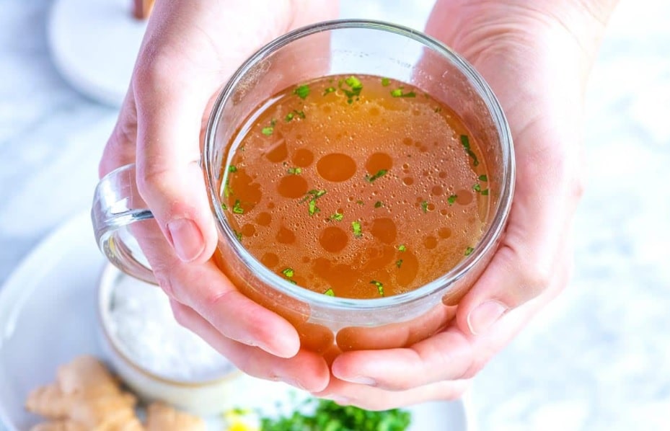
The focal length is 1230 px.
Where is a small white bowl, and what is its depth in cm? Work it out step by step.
Location: (169, 385)
Endpoints: (99, 322), (252, 407)
Span in pixels = √((252 − 99)² + (407 − 322)²) = 175 px
Real span ≈ 8.0 cm
Distance from the camera = focal length × real span ÷ span in pixels = 1230 × 8.0 ÷ 175 = 56.2 cm
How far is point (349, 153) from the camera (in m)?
0.415
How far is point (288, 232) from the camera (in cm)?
39.7
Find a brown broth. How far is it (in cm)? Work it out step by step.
Location: (355, 186)
Endpoints: (223, 173), (487, 197)
Span in pixels = √((487 − 223)² + (197 − 173)²) = 265 px
Real span ≈ 8.8 cm
Distance from the camera = focal length × real span ÷ span in pixels = 1230 × 8.8 ÷ 265 = 40.8 cm
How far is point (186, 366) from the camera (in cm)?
57.1
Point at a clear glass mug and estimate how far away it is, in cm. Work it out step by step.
Location: (296, 69)
Endpoints: (120, 268), (501, 109)
Span in pixels = √((501 − 120)² + (268 − 109)²) = 413 px
Real span ≈ 14.0 cm
Distance from the camera = focal length × real span ÷ span in pixels = 1230 × 14.0 ÷ 413 = 41.7 cm
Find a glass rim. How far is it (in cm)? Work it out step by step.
Location: (387, 300)
Endpoints: (203, 155), (513, 183)
Span in pixels = √((513 − 203)² + (183 − 155)²) = 311 px
Real span ≈ 10.0 cm
Distance from the camera = focal length × real span ÷ span in pixels = 1230 × 10.0 ÷ 311 = 39.5 cm
